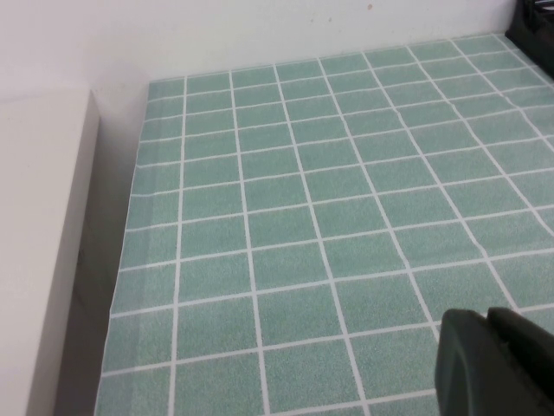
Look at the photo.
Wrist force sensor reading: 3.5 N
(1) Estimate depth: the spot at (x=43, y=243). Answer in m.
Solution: Depth: 0.357 meters.
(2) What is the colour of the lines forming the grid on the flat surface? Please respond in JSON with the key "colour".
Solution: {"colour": "white"}
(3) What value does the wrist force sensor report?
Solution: The wrist force sensor reports 3.5 N.
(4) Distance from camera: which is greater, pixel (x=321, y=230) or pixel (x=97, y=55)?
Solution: The farther one is pixel (x=97, y=55).
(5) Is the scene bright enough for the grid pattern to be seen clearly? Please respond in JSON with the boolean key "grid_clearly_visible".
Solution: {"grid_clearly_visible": true}
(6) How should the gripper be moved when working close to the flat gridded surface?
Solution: Slowly, avoiding scraping the surface.
